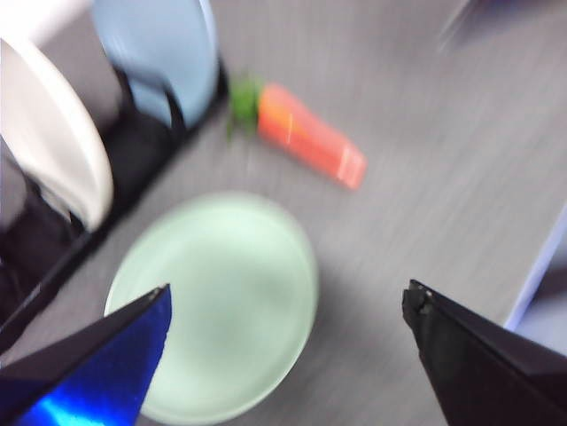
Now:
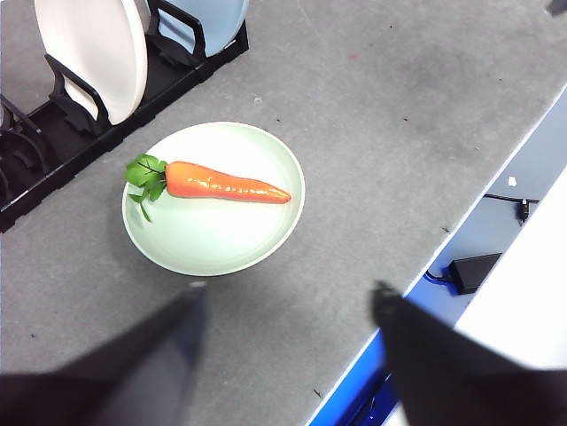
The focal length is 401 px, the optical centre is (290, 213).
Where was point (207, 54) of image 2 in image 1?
[188, 126]
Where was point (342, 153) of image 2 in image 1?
[357, 222]
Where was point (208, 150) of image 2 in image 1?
[198, 244]
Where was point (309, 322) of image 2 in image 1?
out of view
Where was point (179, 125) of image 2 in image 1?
[166, 213]
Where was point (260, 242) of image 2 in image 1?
[268, 361]
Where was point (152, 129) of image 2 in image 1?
[137, 221]
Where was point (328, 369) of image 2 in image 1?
out of view
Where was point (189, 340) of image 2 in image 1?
on the gripper
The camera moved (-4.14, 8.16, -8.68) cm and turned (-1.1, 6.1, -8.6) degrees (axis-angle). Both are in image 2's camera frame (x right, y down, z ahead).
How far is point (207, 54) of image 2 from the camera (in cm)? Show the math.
Same point in image 1: (188, 126)
Lens distortion: small
With the camera's turn undone = (188, 126) rotated by (1.1, -6.1, 8.6) degrees = (156, 97)
Shift in x = 156 - 207 = -51 px
Pixels from centre = 156 - 290 = -134 px
Depth = (focal length * move right - pixels from centre * move ahead) / shift = (401 * (-4.14) - (-134) * (-8.68)) / (-51) = (-1660.14 - 1163.12) / (-51) = -2823.26 / (-51) = 55.4 cm
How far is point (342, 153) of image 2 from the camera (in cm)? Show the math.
Same point in image 1: (357, 222)
Lens distortion: small
With the camera's turn undone = (357, 222) rotated by (1.1, -6.1, 8.6) degrees = (312, 221)
Shift in y = 221 - 153 = 68 px
Pixels from centre = 221 - 213 = 8 px
Depth = (focal length * move down - pixels from centre * move ahead) / shift = (401 * 8.16 - 8 * (-8.68)) / 68 = (3272.16 - (-69.44)) / 68 = 3341.6 / 68 = 49.1 cm
